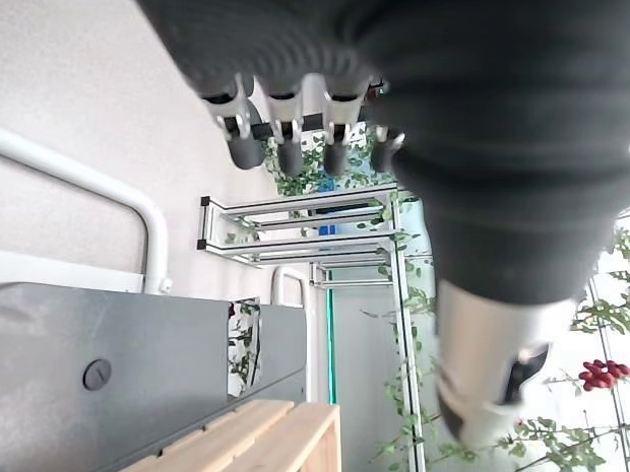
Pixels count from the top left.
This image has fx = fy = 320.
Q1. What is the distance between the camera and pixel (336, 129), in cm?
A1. 16.4 centimetres.

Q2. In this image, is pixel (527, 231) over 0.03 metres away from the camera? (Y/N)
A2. Y.

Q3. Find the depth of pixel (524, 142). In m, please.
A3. 0.054 metres.

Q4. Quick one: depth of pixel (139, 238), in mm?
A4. 741 millimetres.

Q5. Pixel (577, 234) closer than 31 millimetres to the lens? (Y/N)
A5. N.

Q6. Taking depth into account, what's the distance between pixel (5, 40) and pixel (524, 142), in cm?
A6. 81.3 centimetres.

